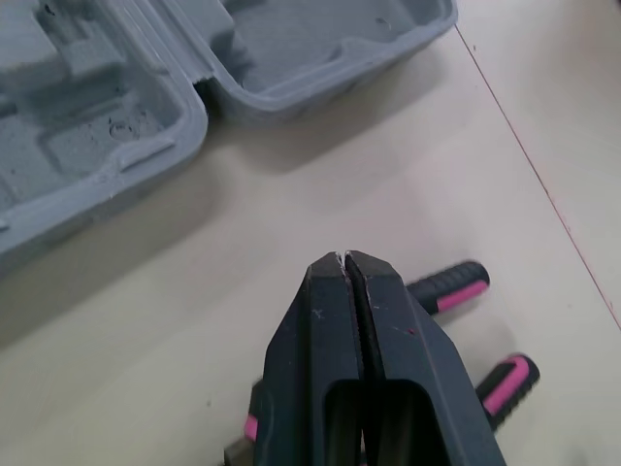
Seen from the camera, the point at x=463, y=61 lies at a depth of 18.3 cm.
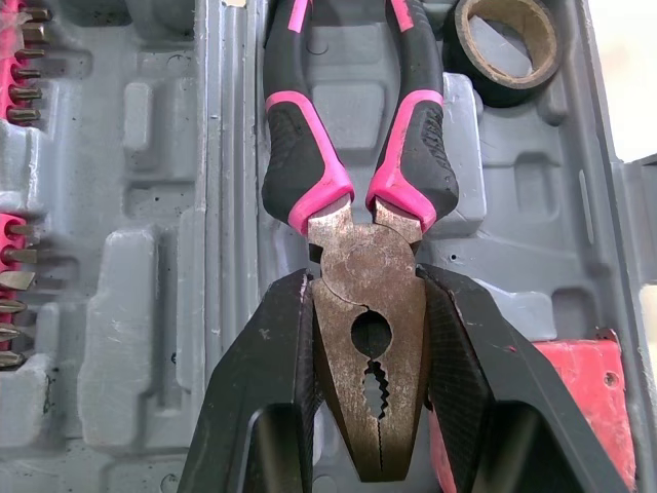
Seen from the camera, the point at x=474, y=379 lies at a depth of 6.1 cm.
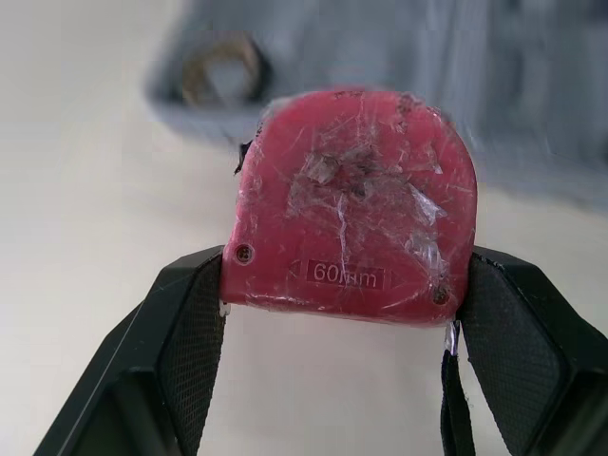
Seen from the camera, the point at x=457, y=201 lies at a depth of 8.7 cm.
